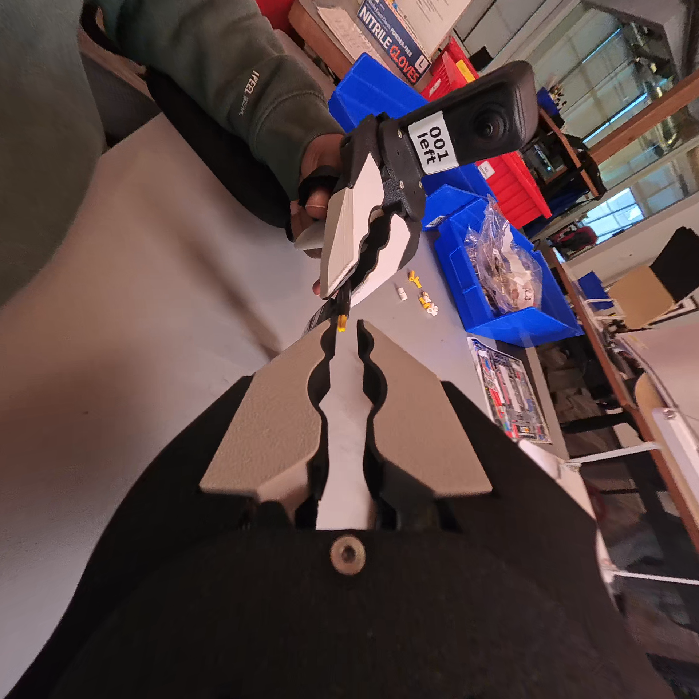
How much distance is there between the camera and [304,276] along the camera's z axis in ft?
0.958

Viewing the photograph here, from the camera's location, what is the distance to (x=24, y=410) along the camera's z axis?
13.6 centimetres

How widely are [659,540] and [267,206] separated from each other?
6.279 ft

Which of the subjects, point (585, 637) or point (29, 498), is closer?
point (585, 637)

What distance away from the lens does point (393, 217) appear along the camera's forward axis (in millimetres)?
202

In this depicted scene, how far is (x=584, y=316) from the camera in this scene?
1648 millimetres

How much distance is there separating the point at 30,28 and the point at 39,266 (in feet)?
0.379

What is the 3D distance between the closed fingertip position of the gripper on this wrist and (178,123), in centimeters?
26.4

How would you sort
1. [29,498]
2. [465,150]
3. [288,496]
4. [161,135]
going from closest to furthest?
[288,496] → [29,498] → [465,150] → [161,135]

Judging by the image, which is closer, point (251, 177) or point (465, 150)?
point (465, 150)

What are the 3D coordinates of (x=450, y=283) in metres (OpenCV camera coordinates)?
(0.174, -0.113, 0.503)

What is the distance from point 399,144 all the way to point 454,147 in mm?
40

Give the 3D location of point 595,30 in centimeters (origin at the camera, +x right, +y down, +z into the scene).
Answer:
(403.1, -523.0, 480.7)

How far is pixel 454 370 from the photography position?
404 millimetres

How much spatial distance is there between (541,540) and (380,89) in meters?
0.580

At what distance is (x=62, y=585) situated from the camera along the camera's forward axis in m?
0.123

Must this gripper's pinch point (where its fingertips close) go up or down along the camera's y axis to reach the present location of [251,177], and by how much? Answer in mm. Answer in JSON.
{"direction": "up", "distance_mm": 149}

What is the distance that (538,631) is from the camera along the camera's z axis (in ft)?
0.137

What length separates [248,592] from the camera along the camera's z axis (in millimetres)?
45

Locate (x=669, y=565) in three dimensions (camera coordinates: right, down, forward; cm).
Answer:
(129.1, 87.4, 118.4)

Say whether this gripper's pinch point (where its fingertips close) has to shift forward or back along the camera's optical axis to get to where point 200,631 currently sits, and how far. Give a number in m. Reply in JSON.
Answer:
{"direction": "back", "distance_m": 0.111}

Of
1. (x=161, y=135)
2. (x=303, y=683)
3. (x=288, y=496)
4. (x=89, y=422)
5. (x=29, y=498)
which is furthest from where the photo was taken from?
(x=161, y=135)

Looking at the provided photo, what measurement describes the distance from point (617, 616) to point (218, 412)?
0.296 feet

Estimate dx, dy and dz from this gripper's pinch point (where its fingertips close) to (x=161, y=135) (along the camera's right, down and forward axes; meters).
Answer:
(-0.161, -0.168, 0.098)

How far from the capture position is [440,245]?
523mm

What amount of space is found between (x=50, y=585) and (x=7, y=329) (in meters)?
0.118
